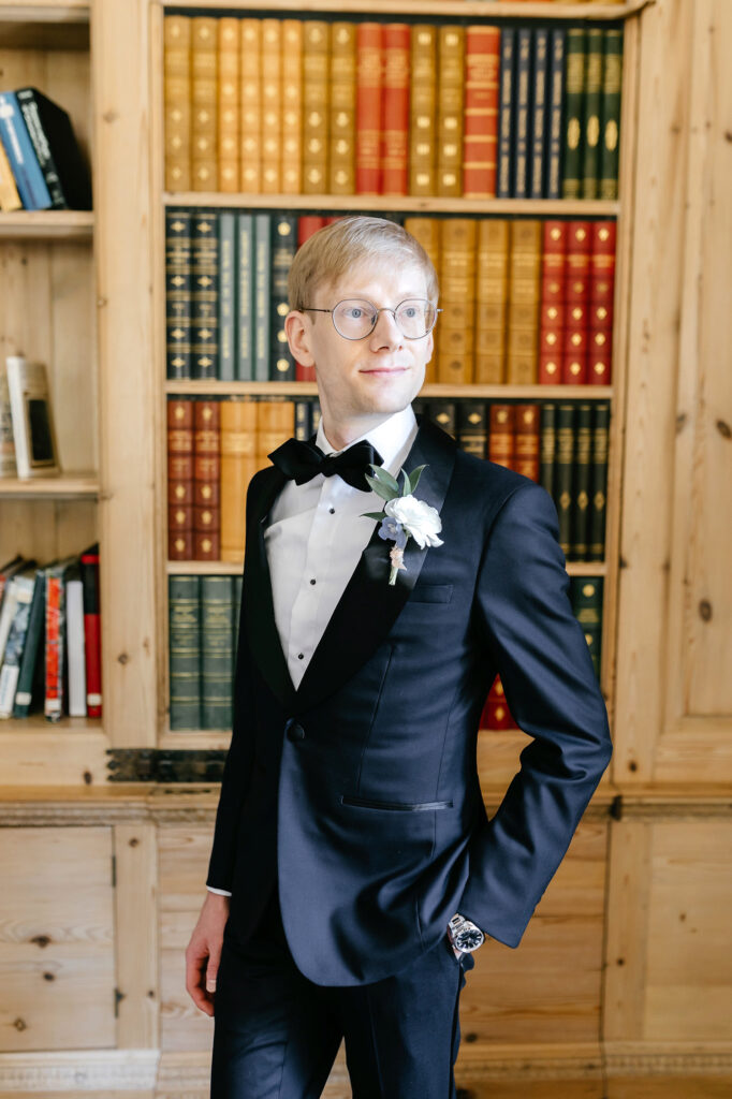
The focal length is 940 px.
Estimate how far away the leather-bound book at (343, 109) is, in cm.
189.5
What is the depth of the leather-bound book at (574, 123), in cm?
190.9
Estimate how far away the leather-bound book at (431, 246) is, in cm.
192.9
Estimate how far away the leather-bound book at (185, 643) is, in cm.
200.0
